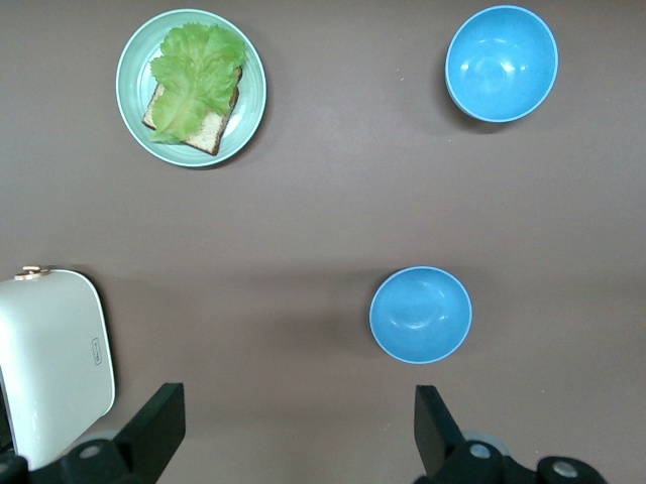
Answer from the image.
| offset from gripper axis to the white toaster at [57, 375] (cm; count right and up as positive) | [-32, -12] |
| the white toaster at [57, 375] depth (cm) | 47 |
